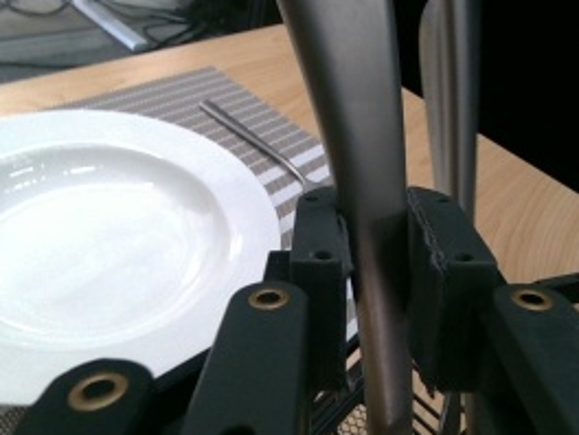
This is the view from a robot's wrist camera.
**Measure the surface at (487,174) to the surface at (226,247), straight line. [centimeters] No need to be exact. Spell it out.**
Twenty-eight centimetres

**which is deeper the surface at (226,247) or the surface at (466,60)**
The surface at (226,247)

**The surface at (49,71) — depth, in centimeters? No need to be exact. Spell it out.**
One hundred sixty centimetres

**Of the surface at (487,174) and the surface at (91,132), which one is farther from the camera?**
The surface at (487,174)

**From the camera, how far is the surface at (174,220), in centimeters? No need to be exact. Spell it out.**
Thirty-two centimetres

**Say the depth of the surface at (20,179). [centimeters] No need to be exact. Spell it out.**
Thirty-one centimetres

